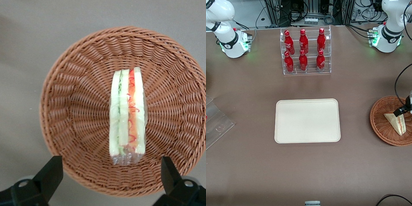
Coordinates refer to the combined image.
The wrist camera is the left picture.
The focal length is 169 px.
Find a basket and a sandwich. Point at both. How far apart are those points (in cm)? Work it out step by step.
Basket: pixel (77, 107), depth ≈ 32.6 cm
Sandwich: pixel (127, 118), depth ≈ 23.1 cm
Offset in the image plane ≈ 9.8 cm
Depth offset = 32.6 - 23.1 = 9.5 cm
Total distance = sqrt(offset in the image plane^2 + depth offset^2) = sqrt(9.8^2 + 9.5^2) = 13.6 cm
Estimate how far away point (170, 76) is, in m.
0.308
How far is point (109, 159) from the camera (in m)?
0.339
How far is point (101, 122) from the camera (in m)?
0.332
